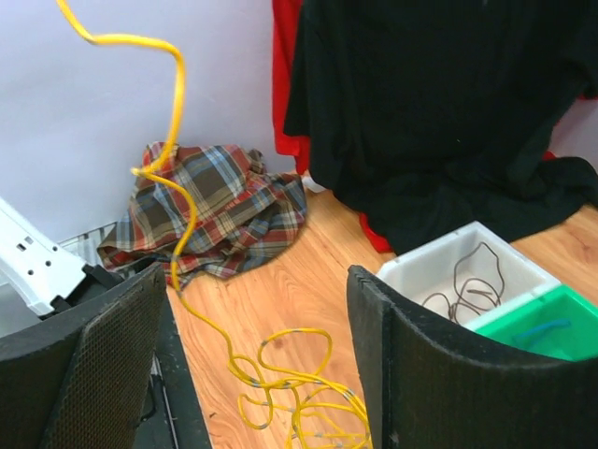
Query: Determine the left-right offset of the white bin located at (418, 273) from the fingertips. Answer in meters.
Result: 0.186 m right
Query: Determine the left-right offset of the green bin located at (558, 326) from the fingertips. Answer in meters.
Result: 0.314 m right
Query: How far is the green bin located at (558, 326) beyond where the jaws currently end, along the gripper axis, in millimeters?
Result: 111 mm
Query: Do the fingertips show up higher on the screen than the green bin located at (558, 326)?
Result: yep
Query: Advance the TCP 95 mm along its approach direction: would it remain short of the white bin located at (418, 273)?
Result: yep
